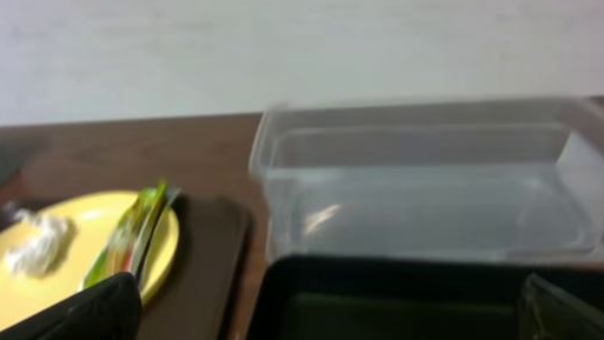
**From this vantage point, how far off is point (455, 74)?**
Roughly 568 millimeters from the viewpoint.

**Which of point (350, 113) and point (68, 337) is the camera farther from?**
Looks like point (350, 113).

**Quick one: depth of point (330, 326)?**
About 291 millimeters.

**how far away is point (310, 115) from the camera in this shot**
It's 380 millimeters away.

